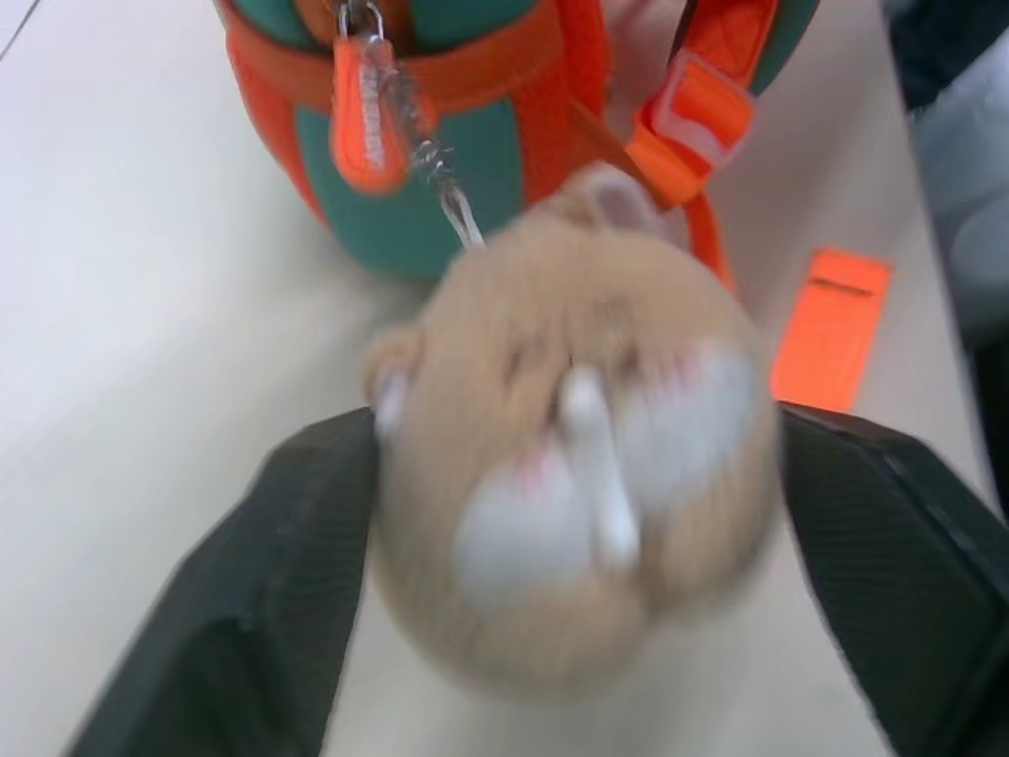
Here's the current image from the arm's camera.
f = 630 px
What's the plush toy near x=576, y=413's width?
A) 7 centimeters B) 14 centimeters
A)
In this picture, how far from the camera is the plush toy near x=576, y=413?
A) 13 centimeters B) 5 centimeters C) 3 centimeters D) 8 centimeters
D)
